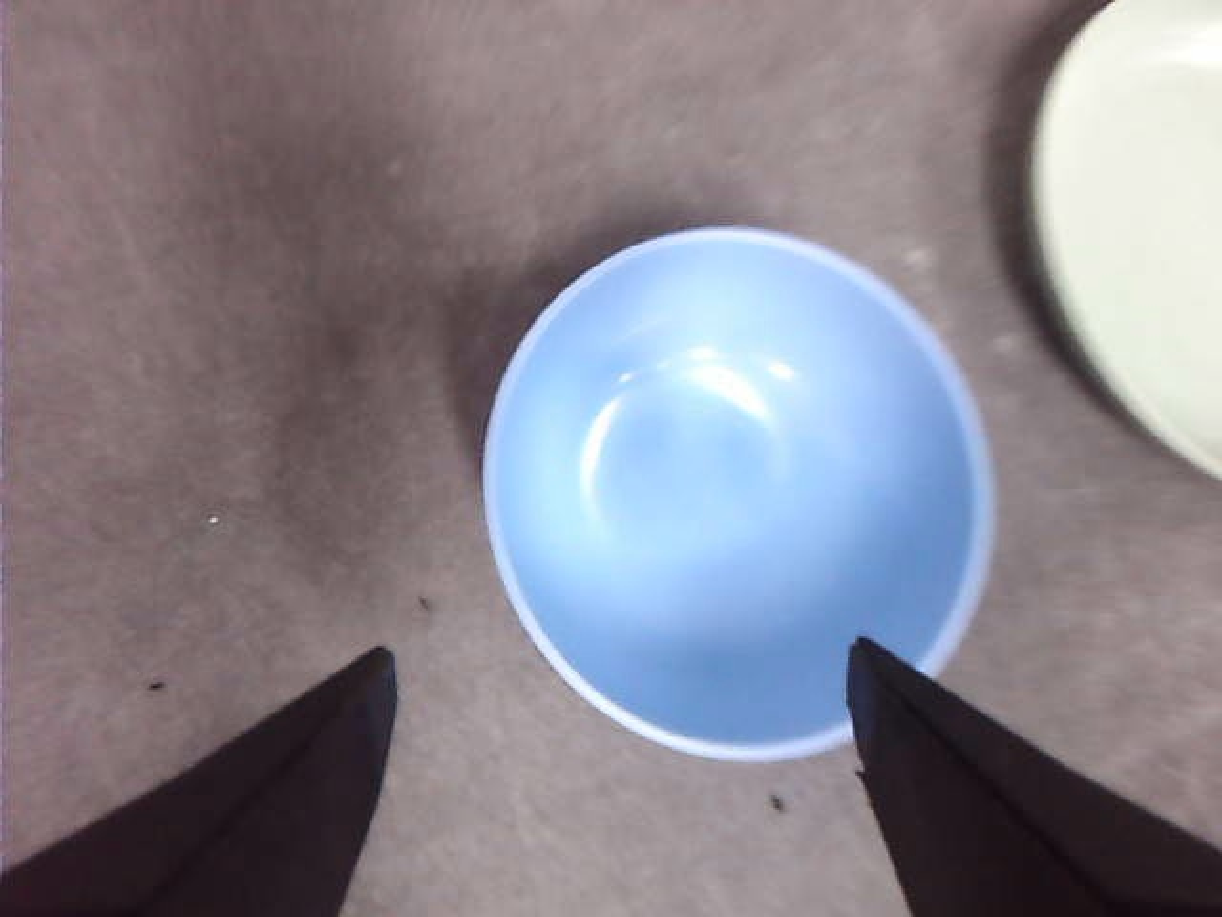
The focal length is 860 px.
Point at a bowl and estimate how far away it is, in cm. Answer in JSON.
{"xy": [739, 488], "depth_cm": 27.4}
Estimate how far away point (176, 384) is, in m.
0.250
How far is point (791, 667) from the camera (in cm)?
24.6
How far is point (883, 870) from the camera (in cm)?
27.6
